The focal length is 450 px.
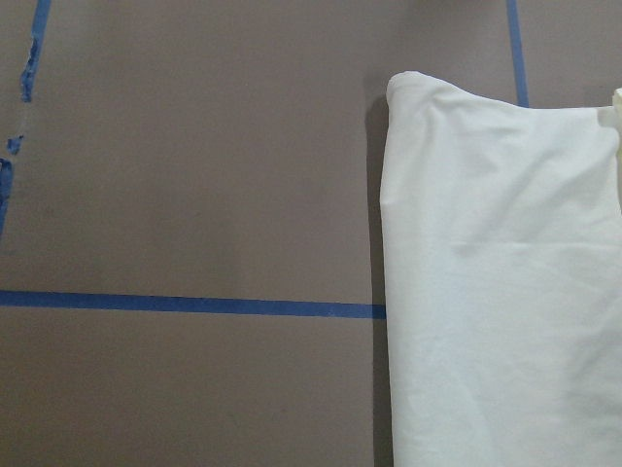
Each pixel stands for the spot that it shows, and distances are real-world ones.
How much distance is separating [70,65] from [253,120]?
14.4 cm

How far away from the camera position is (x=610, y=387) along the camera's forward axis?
325 millimetres

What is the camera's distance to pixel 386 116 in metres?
0.366

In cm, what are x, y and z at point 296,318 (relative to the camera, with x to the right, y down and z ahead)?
(-1.0, 5.7, 31.4)

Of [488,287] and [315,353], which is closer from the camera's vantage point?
[315,353]

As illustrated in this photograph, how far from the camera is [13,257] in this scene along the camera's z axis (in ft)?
0.987

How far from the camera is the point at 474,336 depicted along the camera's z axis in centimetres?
32.2

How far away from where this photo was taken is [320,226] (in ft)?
1.094

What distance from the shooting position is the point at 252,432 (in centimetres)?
29.2

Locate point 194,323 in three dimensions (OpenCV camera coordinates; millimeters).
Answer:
(-79, 59, 305)

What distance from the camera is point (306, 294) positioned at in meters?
0.319

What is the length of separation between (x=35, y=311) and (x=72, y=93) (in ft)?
0.528

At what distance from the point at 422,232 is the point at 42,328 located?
26.8 cm

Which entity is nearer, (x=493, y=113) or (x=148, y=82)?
(x=148, y=82)

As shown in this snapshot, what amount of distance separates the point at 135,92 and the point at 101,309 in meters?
0.163

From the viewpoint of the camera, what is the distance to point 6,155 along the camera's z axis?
318 millimetres

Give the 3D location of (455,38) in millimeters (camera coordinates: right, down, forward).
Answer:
(126, -173, 395)

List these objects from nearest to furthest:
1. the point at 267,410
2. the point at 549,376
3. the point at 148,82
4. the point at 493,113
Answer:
the point at 267,410
the point at 549,376
the point at 148,82
the point at 493,113

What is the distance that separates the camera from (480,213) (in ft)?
1.150

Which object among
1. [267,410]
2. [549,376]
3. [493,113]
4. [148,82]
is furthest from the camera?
[493,113]

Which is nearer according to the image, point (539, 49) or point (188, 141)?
point (188, 141)

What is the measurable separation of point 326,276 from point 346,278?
0.015 metres

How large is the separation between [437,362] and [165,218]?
0.216 metres
